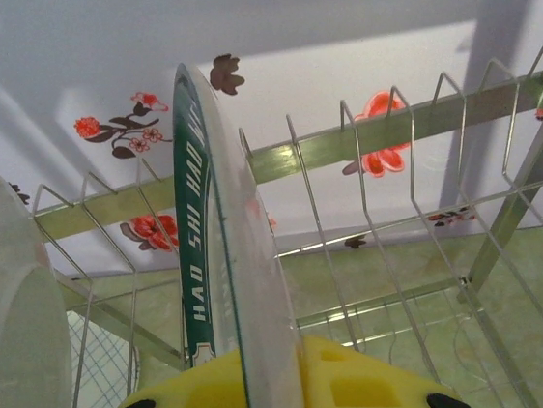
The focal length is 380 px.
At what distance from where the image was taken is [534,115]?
1.240ft

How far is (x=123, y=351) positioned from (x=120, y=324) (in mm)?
221

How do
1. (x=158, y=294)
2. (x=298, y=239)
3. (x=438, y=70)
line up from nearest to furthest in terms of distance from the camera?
(x=438, y=70)
(x=298, y=239)
(x=158, y=294)

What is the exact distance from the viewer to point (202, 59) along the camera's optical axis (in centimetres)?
33.9

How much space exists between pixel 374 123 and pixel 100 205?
0.178m

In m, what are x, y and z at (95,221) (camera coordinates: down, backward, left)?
(0.012, -0.245, 0.114)

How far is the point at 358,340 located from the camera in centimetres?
49.1

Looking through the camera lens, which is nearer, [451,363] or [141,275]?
[451,363]

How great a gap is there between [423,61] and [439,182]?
6.96 inches

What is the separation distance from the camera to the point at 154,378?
524 millimetres

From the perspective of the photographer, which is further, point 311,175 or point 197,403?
point 311,175

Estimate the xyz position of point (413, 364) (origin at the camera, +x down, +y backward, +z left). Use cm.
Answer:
(20.1, -45.9, -17.7)

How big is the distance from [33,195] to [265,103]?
1.091 ft

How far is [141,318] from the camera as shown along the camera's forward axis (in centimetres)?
58.4

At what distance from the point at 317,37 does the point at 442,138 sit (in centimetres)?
18.5

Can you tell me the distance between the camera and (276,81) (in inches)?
13.98

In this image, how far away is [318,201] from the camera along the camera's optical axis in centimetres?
49.5

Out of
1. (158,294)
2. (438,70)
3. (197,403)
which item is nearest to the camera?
(197,403)

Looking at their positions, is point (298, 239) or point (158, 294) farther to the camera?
point (158, 294)

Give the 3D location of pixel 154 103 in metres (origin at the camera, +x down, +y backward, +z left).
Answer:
(-0.099, -0.377, 0.116)

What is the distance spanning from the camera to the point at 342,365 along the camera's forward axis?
0.240ft

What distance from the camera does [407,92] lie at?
1.183 ft

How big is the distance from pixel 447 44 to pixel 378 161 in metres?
0.147
